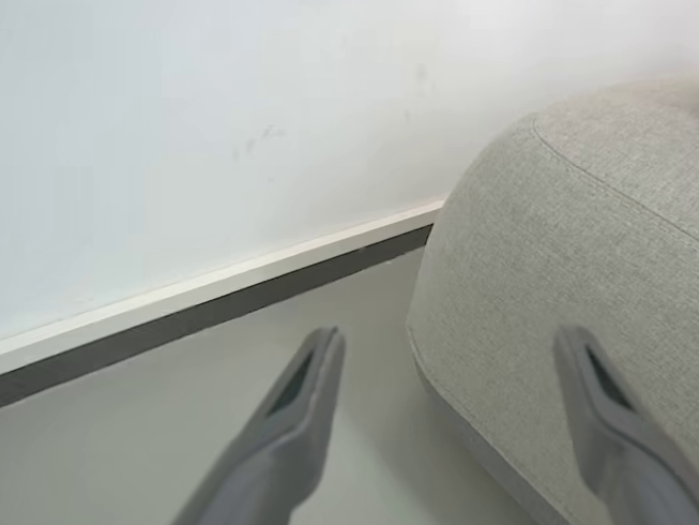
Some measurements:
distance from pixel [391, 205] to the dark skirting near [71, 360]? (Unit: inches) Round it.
about 15 inches
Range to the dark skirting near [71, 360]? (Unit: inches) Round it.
about 21 inches
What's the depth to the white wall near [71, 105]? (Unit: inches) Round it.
about 16 inches
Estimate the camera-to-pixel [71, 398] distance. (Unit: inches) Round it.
about 20 inches
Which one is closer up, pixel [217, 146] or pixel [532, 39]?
pixel [217, 146]
